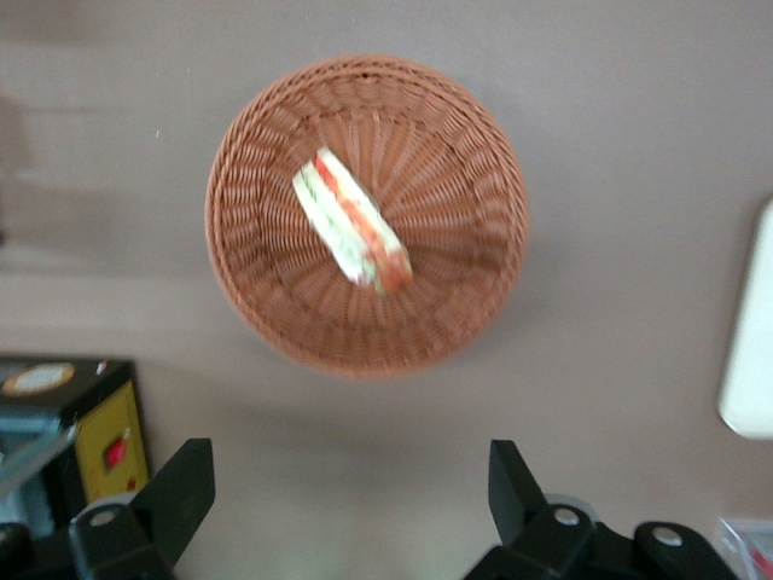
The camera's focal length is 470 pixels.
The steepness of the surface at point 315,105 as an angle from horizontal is 57 degrees.
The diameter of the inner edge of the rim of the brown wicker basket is 27 cm.
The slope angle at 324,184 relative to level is 50 degrees.
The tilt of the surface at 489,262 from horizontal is 55 degrees.
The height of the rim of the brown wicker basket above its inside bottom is 4 cm.
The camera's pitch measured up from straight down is 17 degrees.
